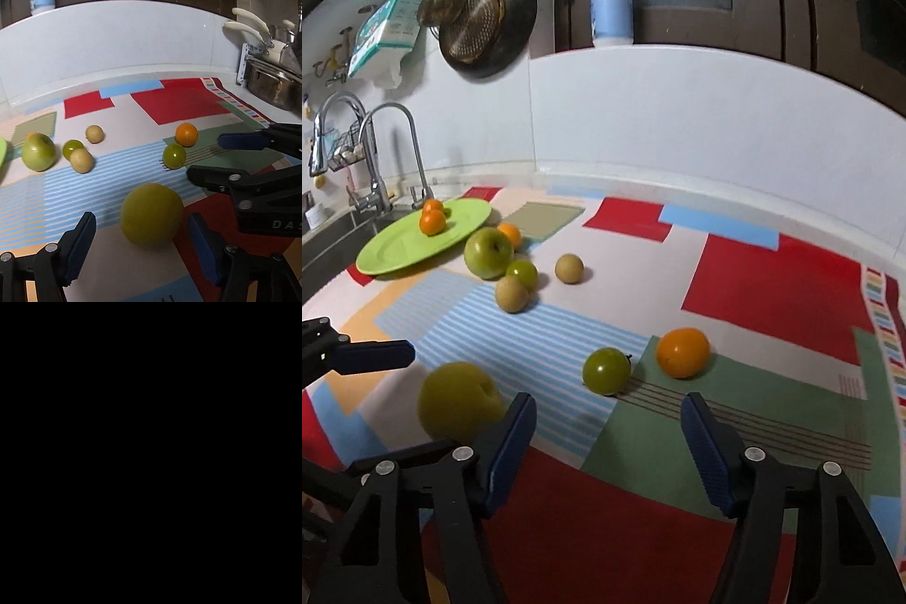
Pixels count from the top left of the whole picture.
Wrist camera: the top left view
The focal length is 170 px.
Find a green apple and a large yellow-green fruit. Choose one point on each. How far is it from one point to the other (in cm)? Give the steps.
Green apple: pixel (39, 155), depth ≈ 17.8 cm
Large yellow-green fruit: pixel (151, 214), depth ≈ 10.9 cm
Offset across the image ≈ 13.9 cm
Depth offset = 17.8 - 10.9 = 6.9 cm
Straight-line distance = √(offset across the image² + depth offset²) = √(13.9² + 6.9²) = 15.5 cm
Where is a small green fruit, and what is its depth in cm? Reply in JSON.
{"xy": [72, 148], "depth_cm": 19.8}
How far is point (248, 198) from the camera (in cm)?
8.7
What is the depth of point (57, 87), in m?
0.33
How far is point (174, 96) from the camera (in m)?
0.35
